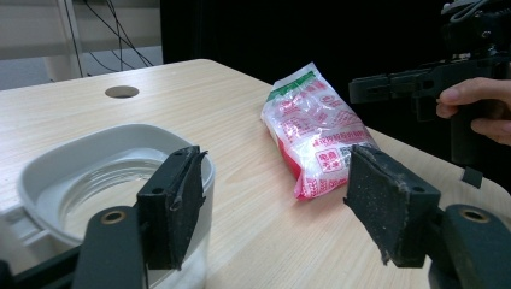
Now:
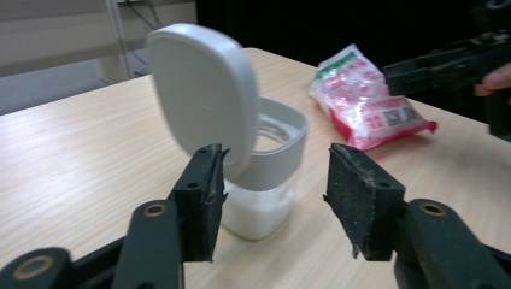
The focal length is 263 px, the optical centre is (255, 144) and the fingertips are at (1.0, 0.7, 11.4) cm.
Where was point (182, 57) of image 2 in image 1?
out of view
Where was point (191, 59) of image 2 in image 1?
out of view
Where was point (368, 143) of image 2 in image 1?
[319, 188]
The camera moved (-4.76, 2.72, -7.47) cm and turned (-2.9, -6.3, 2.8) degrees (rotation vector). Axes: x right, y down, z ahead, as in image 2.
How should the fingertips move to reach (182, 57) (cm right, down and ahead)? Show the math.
Match in image 1: out of view, so can't triangulate
Estimated depth ≈ 13.1 cm
Right of the camera = (x − centre x) × depth ÷ focal length = (182 − 255) × 13.1 ÷ 263 = -3.6 cm
Down from the camera = (y − centre y) × depth ÷ focal length = (57 − 144) × 13.1 ÷ 263 = -4.3 cm
Offset = (right, down, depth) − fingertips = (-3.6, -4.3, 13.1) − (1.0, 0.7, 11.4) = (-4.6, -5.0, 1.7) cm
Would closing now pinch that exact spot? no
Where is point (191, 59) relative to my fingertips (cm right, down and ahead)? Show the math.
Match in image 1: out of view, so can't triangulate
Estimated depth ≈ 12.8 cm
Right of the camera = (x − centre x) × depth ÷ focal length = (191 − 255) × 12.8 ÷ 263 = -3.1 cm
Down from the camera = (y − centre y) × depth ÷ focal length = (59 − 144) × 12.8 ÷ 263 = -4.1 cm
Offset = (right, down, depth) − fingertips = (-3.1, -4.1, 12.8) − (1.0, 0.7, 11.4) = (-4.1, -4.8, 1.4) cm
Would closing now pinch that exact spot? no
